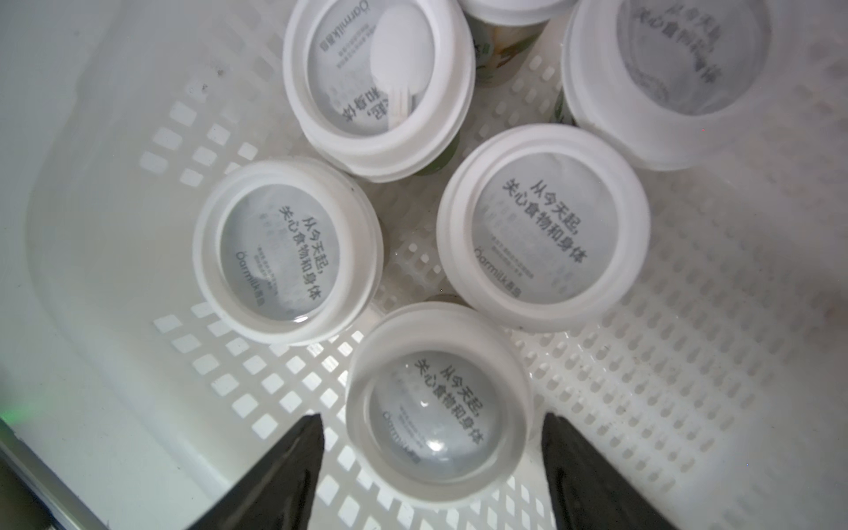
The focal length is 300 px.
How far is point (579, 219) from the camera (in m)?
0.10
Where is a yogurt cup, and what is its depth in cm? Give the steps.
Location: (287, 245)
Edges: (193, 264), (382, 240)
Size in pixels = sqrt((382 - 193)^2 + (264 - 240)^2) = 191 px
Physical size ≈ 7.1 cm
Depth = focal length * physical size / size in pixels = 300 * 7.1 / 191 = 11.2 cm
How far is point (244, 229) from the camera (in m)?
0.12
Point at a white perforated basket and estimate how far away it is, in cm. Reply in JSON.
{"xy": [699, 383], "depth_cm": 17.2}
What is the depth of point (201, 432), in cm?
9.5
